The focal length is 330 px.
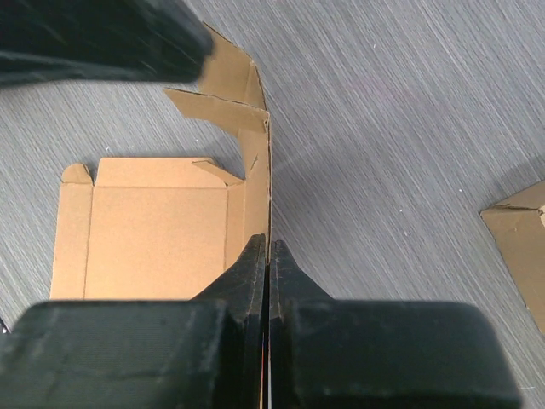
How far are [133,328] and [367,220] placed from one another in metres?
0.292

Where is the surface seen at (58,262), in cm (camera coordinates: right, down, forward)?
(-20.3, 5.5, 31.1)

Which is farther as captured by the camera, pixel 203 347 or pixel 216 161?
pixel 216 161

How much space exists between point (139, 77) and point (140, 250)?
10.43 inches

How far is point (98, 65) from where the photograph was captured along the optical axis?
0.228ft

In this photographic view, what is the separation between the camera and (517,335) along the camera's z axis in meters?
0.306

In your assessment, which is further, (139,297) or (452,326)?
(139,297)

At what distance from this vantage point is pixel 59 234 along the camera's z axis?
1.022 ft

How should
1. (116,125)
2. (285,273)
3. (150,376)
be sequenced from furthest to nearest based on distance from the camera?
(116,125)
(285,273)
(150,376)

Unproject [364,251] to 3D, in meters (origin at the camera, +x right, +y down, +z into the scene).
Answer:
(0.083, 0.044, 0.308)

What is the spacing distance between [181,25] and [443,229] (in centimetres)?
30.1

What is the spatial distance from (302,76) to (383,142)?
3.79 inches

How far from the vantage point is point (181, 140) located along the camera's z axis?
30.9 cm

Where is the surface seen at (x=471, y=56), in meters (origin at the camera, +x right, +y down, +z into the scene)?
(0.181, -0.135, 0.302)

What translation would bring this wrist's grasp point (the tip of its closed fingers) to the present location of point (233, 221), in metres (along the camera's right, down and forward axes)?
(-0.034, -0.002, 0.158)

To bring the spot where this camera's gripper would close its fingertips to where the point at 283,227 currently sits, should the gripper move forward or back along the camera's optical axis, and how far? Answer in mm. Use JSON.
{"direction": "forward", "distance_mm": 159}

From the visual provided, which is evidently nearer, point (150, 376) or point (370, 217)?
point (150, 376)

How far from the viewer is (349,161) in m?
0.306

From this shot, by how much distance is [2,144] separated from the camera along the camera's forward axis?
12.31 inches

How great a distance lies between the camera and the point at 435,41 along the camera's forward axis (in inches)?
11.91

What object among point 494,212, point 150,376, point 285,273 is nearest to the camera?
point 150,376

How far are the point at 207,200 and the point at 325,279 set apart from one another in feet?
0.431

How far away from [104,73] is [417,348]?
7.7cm

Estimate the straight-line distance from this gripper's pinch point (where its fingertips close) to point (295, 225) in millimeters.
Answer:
161

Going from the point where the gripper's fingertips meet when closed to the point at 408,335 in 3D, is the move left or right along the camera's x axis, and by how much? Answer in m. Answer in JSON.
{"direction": "right", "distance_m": 0.016}

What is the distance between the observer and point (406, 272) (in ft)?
1.007

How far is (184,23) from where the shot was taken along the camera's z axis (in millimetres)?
69
